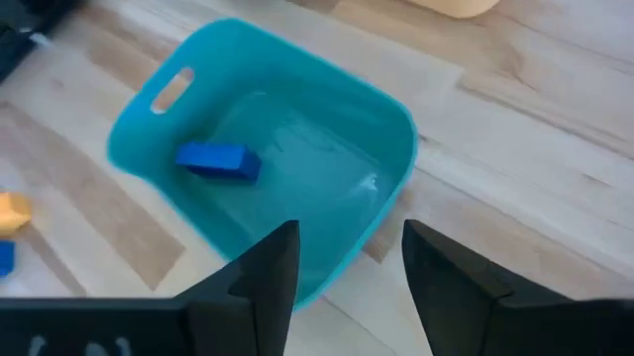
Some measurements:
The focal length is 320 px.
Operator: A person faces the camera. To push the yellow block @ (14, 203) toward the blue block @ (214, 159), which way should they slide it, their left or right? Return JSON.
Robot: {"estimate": "left"}
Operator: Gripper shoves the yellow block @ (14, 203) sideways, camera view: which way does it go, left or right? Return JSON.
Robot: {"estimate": "left"}
